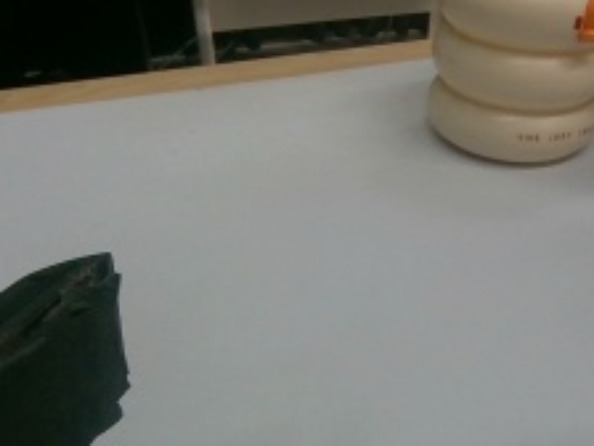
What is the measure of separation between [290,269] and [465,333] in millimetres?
82

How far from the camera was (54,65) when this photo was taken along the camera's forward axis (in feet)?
6.252

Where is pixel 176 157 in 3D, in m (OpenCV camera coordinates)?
(-0.069, -0.037, 0.345)

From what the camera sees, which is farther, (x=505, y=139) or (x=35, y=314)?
(x=505, y=139)

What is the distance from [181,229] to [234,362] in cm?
9.2

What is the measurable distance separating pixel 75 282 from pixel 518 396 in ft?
0.546

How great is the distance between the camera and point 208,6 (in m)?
1.692

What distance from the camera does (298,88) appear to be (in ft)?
1.387

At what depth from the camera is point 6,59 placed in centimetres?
183.6

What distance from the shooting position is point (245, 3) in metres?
1.710

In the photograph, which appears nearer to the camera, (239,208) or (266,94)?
(239,208)

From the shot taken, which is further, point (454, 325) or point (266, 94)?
point (266, 94)

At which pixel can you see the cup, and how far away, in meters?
(526, 59), 0.290 meters

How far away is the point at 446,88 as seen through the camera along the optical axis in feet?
1.090

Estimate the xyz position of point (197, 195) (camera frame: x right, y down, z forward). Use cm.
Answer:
(-5.2, -1.4, 31.3)

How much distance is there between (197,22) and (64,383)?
173.3 cm

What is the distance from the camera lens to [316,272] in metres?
0.257

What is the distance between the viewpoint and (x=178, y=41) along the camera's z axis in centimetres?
178.3
